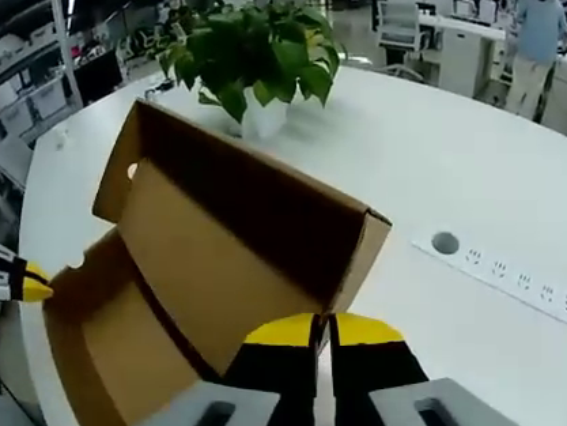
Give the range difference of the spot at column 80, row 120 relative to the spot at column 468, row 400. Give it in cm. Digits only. 101.3
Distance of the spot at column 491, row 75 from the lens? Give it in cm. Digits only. 220.5
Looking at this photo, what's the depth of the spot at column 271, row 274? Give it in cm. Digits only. 18.0
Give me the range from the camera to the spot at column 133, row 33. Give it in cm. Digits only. 466.1
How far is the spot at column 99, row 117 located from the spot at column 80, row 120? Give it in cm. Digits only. 19.2
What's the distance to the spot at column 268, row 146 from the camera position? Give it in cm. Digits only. 59.0
